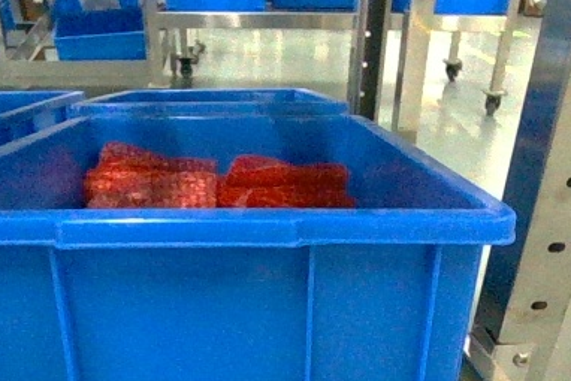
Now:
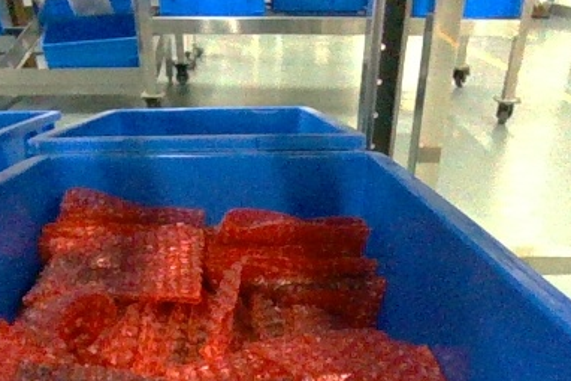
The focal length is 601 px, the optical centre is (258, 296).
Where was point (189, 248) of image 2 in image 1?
[205, 185]
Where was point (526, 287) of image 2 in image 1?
[440, 175]
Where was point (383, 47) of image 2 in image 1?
[367, 33]
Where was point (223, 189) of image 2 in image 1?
[231, 145]
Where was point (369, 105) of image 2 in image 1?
[356, 84]
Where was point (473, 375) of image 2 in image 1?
hidden
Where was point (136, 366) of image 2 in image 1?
hidden
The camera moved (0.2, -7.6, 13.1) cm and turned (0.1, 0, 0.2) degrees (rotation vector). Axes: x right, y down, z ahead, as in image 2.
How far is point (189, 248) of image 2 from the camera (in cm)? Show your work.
Match in image 1: (205, 185)
Lens distortion: small
Corrected for the turn = (205, 185) rotated by (-0.1, 0, -0.2) degrees = (205, 186)
Shift in y = 186 - 248 = -62 px
Pixels from centre = 186 - 296 = -110 px
Depth = (focal length · move down - pixels from centre · move ahead) / shift = (601 · (-7.6) - (-110) · 13.1) / (-62) = (-4567.6 - (-1441)) / (-62) = -3126.6 / (-62) = 50.4 cm
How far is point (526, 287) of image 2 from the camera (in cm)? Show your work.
Match in image 1: (440, 175)
Lens distortion: small
Corrected for the turn = (440, 175) rotated by (-0.1, 0, -0.2) degrees = (440, 175)
Shift in y = 175 - 287 = -112 px
Pixels from centre = 175 - 296 = -121 px
Depth = (focal length · move down - pixels from centre · move ahead) / shift = (601 · (-7.6) - (-121) · 13.1) / (-112) = (-4567.6 - (-1585.1)) / (-112) = -2982.5 / (-112) = 26.6 cm
